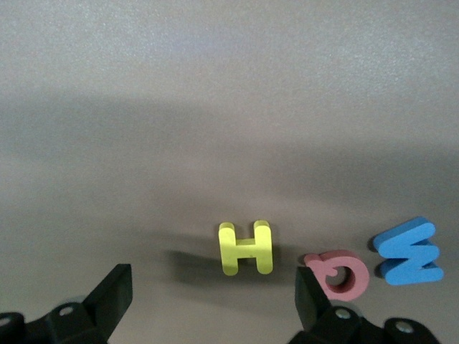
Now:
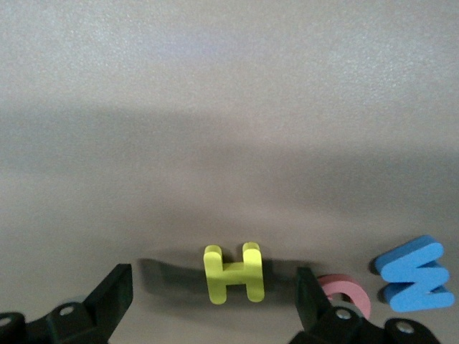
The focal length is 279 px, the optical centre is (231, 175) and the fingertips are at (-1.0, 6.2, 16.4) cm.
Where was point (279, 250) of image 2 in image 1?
[287, 227]
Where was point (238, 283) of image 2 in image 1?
[249, 256]
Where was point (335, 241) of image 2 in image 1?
[338, 220]
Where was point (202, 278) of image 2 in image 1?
[217, 252]
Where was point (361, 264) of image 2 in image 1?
[361, 241]
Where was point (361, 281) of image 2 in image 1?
[360, 256]
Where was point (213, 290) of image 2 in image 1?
[226, 263]
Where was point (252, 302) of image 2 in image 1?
[261, 274]
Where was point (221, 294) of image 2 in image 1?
[233, 267]
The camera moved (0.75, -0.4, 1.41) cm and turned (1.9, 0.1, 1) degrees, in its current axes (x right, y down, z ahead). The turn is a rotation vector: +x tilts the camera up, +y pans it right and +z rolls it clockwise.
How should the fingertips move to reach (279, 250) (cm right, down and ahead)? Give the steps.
In image 1: (287, 227)
Lens distortion: small
With the camera's turn undone = (287, 227) rotated by (-1.9, -0.1, -1) degrees = (288, 236)
Shift in y = 236 − 250 = -14 px
Pixels from centre = 236 − 175 = 61 px
Depth = (focal length × move down − pixels from centre × move ahead) / shift = (279 × (-0.4) − 61 × 1.41) / (-14) = (-111.6 − 86.01) / (-14) = -197.61 / (-14) = 14.1 cm
Right of the camera = (x − centre x) × depth / focal length = (279 − 231) × 14.1 / 279 = 2.4 cm
Down from the camera = (y − centre y) × depth / focal length = (250 − 175) × 14.1 / 279 = 3.8 cm
Offset = (right, down, depth) − fingertips = (2.4, 3.8, 14.1) − (-1.0, 6.2, 16.4) = (3.4, -2.4, -2.3) cm
Between the fingers? no
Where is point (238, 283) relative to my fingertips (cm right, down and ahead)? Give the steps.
In image 1: (249, 256)
Lens distortion: small
With the camera's turn undone = (249, 256) rotated by (-1.9, -0.1, -1) degrees = (250, 266)
Shift in y = 266 − 283 = -17 px
Pixels from centre = 266 − 175 = 91 px
Depth = (focal length × move down − pixels from centre × move ahead) / shift = (279 × (-0.4) − 91 × 1.41) / (-17) = (-111.6 − 128.31) / (-17) = -239.91 / (-17) = 14.1 cm
Right of the camera = (x − centre x) × depth / focal length = (238 − 231) × 14.1 / 279 = 0.4 cm
Down from the camera = (y − centre y) × depth / focal length = (283 − 175) × 14.1 / 279 = 5.5 cm
Offset = (right, down, depth) − fingertips = (0.4, 5.5, 14.1) − (-1.0, 6.2, 16.4) = (1.4, -0.7, -2.3) cm
Between the fingers? yes
